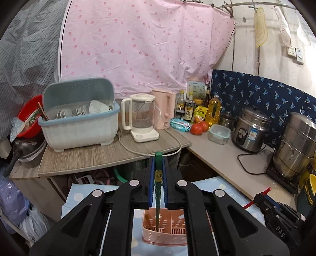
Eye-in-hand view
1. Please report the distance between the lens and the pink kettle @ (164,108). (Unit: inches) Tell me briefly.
I'd estimate 28.4 inches.
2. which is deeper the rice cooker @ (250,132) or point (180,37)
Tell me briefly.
point (180,37)
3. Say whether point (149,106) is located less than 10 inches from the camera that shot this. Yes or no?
No.
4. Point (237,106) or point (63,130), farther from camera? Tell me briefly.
Point (237,106).
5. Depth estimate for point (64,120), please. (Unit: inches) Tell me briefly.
15.0 inches or so.
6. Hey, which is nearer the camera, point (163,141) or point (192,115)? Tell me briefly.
It looks like point (163,141) is nearer.
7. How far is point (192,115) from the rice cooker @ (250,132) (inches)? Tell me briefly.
Just about 20.0 inches.
